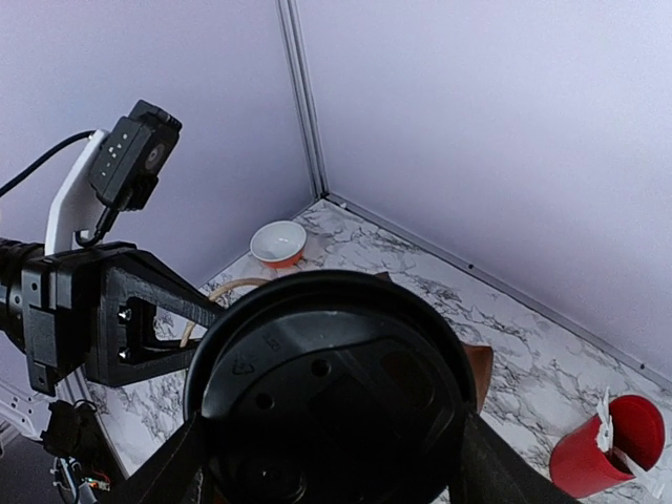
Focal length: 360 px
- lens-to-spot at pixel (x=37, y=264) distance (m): 0.122
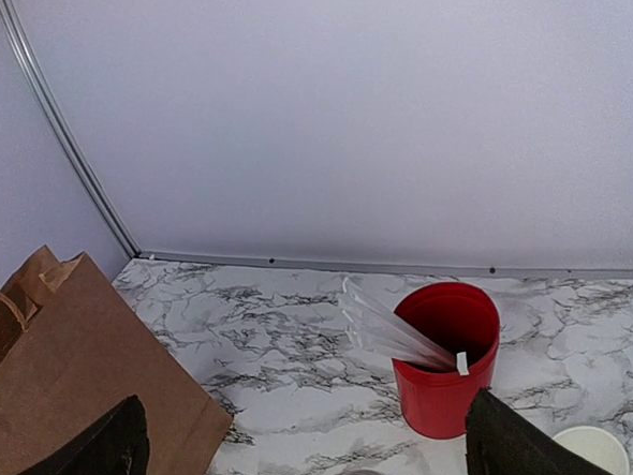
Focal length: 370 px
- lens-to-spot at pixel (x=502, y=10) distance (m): 0.323
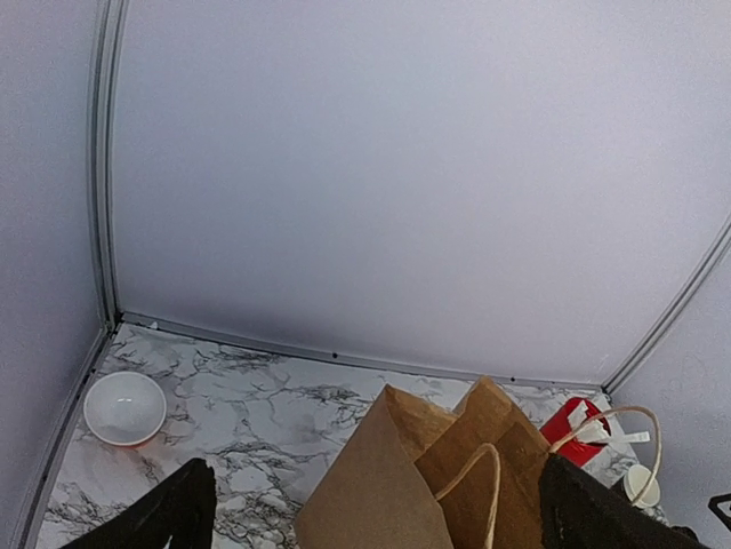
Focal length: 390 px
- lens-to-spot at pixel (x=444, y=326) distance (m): 0.713
